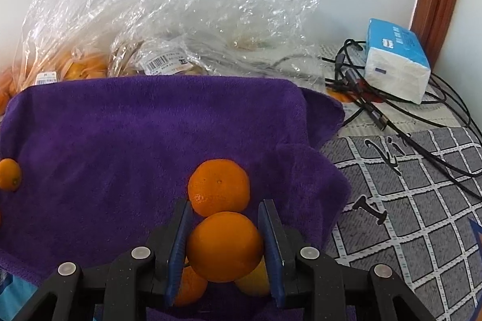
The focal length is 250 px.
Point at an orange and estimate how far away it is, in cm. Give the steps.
Location: (219, 186)
Endpoints: (187, 191), (249, 182)
Size in pixels = sqrt((249 - 187)^2 + (191 - 182)^2) = 63 px
True size: about 4.0 cm
Depth = focal length * true size / size in pixels = 250 * 4.0 / 63 = 15.9 cm
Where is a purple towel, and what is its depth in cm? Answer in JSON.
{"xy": [107, 155], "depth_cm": 21.2}
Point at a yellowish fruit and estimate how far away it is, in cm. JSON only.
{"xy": [255, 284], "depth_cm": 12.4}
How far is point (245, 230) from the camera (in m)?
0.10
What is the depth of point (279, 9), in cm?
26.0
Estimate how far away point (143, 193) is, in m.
0.19
